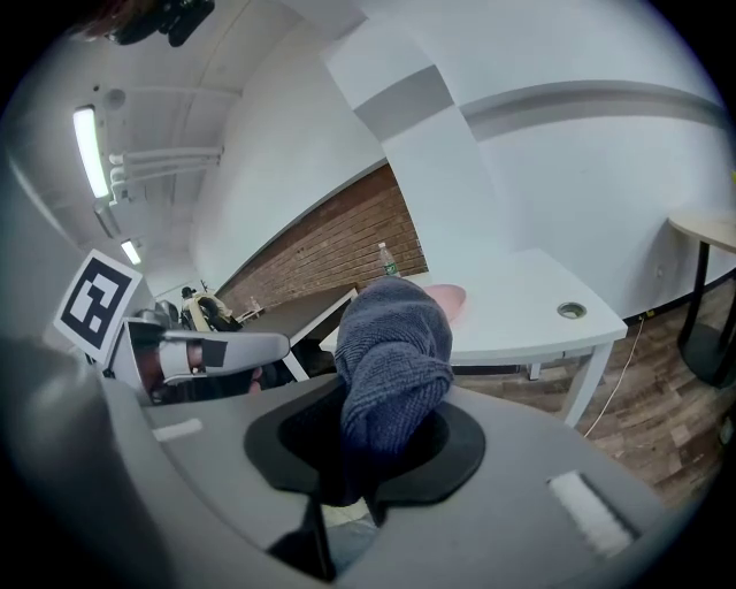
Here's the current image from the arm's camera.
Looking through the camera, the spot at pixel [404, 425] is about 6.3 cm away.
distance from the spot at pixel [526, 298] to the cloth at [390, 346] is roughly 47.1 cm
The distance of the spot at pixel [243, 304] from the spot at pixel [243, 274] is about 81.0 cm.
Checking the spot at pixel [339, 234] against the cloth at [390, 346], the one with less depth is the cloth at [390, 346].
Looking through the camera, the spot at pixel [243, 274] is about 238.9 cm away.
